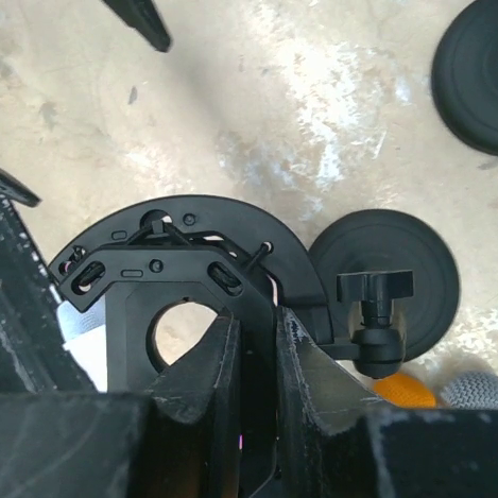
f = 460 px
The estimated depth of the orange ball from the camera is 11.6 in.
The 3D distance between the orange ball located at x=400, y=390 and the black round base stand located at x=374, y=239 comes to 4.0 in.
